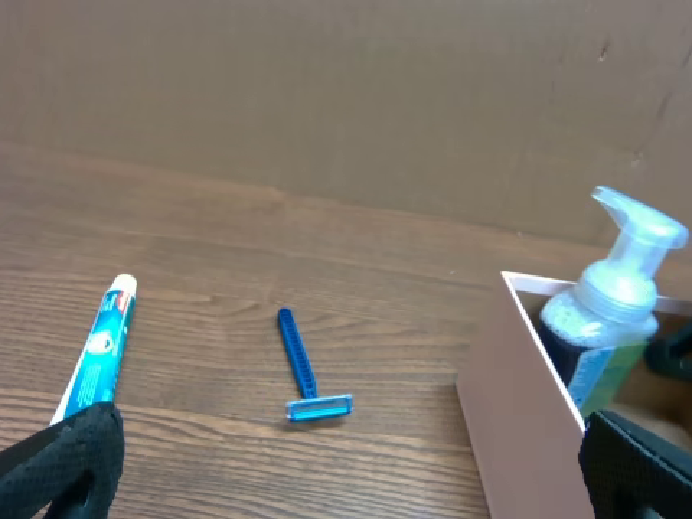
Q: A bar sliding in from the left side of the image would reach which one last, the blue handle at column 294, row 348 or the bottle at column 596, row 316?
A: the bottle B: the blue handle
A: A: the bottle
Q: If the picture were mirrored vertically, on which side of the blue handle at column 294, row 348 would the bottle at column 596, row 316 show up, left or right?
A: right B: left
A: A: right
